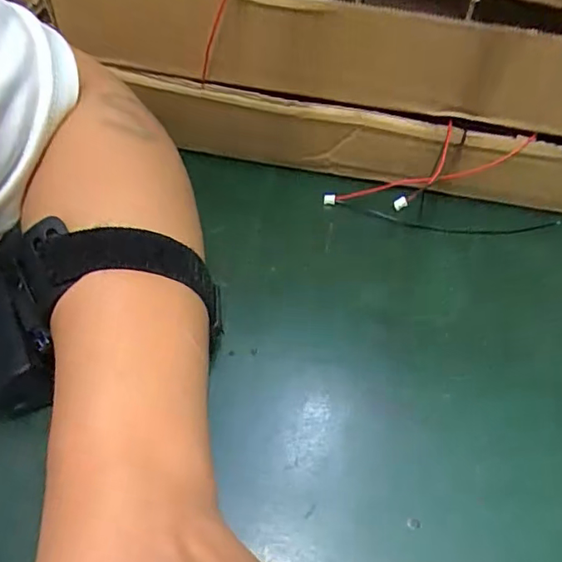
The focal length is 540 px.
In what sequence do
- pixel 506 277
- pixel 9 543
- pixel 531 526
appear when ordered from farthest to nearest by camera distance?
pixel 506 277 → pixel 531 526 → pixel 9 543

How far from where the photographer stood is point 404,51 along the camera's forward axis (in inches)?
11.15

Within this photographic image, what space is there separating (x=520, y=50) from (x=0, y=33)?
232mm

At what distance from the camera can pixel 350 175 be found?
0.358 metres

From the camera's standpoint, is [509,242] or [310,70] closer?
[310,70]

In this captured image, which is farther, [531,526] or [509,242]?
[509,242]

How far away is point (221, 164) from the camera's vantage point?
1.211ft

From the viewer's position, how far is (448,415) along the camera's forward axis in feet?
0.877

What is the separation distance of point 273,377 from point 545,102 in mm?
201

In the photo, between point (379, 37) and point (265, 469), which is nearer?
point (265, 469)

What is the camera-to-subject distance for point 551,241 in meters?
0.351

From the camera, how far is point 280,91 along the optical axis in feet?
1.041

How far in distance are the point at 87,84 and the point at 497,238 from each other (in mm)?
250

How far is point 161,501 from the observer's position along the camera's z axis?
16.5 cm

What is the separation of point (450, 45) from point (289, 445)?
0.209 m

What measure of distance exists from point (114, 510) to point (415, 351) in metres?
0.183

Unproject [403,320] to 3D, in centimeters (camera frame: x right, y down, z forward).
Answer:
(6.9, 2.3, 30.2)

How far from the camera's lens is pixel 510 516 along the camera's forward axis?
9.40 inches

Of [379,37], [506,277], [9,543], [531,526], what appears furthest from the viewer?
[506,277]

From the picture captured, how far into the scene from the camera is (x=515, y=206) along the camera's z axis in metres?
0.357

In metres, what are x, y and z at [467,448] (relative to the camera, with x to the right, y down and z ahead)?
(0.091, 0.082, 0.256)

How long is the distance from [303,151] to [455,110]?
9.0cm

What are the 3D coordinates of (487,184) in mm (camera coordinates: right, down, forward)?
(126, -57, 340)
